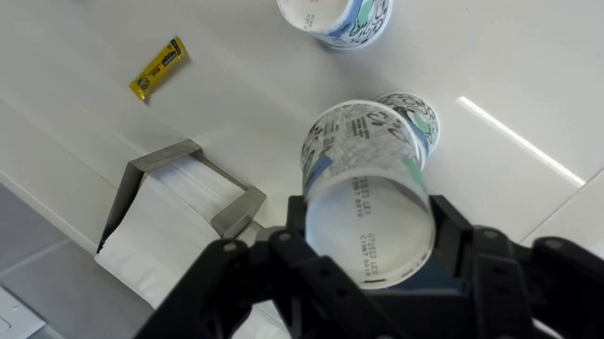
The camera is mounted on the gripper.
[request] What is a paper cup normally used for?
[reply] A paper cup is normally used for holding beverages.
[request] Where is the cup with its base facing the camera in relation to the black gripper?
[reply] Between the gripper's fingers.
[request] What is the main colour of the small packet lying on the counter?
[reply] The small packet is mainly yellow.
[request] For my depth test, please say which of the spot at (590, 43) and the spot at (442, 247) is the farther object. Reply in plain English.
[reply] Farther: the spot at (590, 43)
